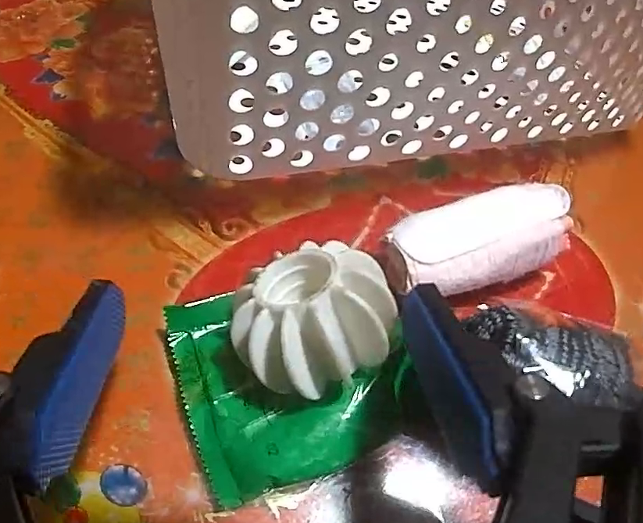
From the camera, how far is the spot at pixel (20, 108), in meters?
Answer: 0.206 m
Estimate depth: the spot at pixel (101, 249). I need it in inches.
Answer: 6.6 in
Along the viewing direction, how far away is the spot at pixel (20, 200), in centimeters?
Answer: 17.3 cm
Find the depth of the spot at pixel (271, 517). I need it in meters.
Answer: 0.125 m
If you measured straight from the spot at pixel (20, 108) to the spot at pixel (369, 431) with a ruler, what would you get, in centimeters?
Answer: 22.3 cm
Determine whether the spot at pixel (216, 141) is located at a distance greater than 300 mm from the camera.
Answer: no
